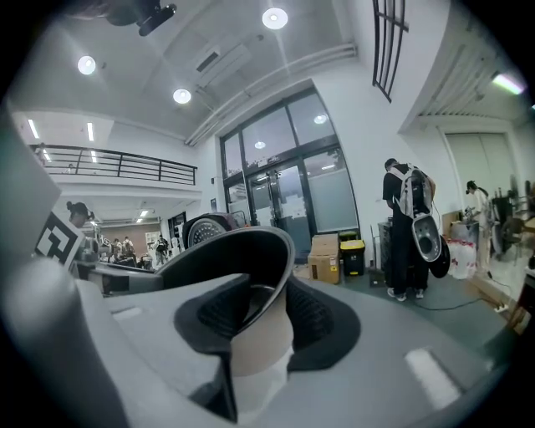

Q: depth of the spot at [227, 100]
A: 2.91 meters
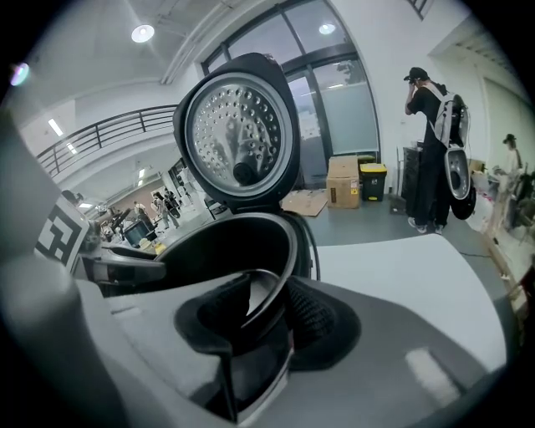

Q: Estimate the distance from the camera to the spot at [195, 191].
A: 3.97 meters
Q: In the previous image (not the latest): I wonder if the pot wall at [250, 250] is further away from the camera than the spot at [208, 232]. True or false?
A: false
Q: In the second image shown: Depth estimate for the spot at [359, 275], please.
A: 0.25 meters
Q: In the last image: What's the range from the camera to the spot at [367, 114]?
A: 1.46 meters
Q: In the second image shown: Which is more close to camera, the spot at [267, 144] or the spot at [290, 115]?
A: the spot at [290, 115]
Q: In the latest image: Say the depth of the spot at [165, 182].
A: 5.68 meters
